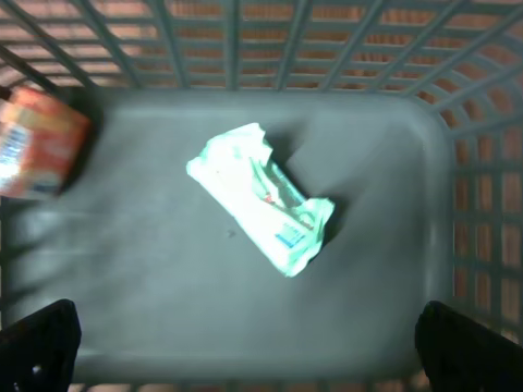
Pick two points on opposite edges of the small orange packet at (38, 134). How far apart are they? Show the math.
Physical span ≈ 7.6 cm
Endpoints: (8, 196), (56, 100)
Span in pixels = sqrt((56 - 8)^2 + (196 - 100)^2) = 107 px
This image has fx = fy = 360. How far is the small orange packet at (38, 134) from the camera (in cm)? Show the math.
Distance from the camera = focal length * physical span / span in pixels = 360 * 7.6 / 107 = 25.6 cm
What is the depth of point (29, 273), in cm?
28.6
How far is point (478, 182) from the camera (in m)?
0.260
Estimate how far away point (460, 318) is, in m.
0.080
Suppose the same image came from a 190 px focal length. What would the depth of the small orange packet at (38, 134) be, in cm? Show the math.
Distance from the camera = focal length * physical span / span in pixels = 190 * 7.6 / 107 = 13.5 cm
